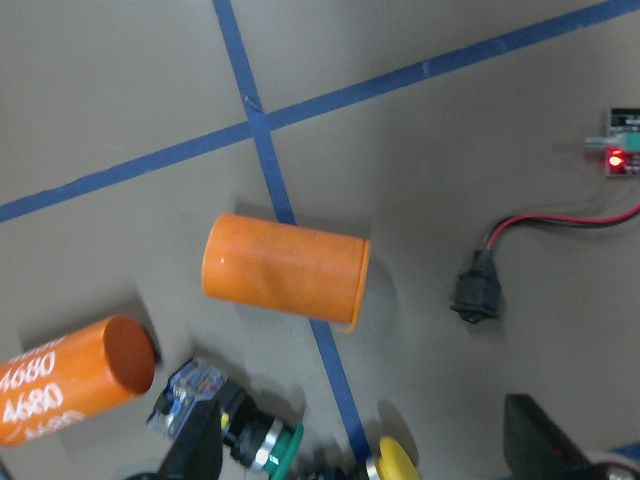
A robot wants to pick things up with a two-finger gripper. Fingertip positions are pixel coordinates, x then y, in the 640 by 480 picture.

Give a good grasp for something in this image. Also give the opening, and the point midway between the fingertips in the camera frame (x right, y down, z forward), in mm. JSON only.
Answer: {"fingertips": [[280, 321], [302, 205]], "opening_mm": 67, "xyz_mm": [-18, 12, 257]}

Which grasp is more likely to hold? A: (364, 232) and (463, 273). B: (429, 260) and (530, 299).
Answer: B

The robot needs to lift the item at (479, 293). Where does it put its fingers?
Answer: [[444, 272], [510, 312]]

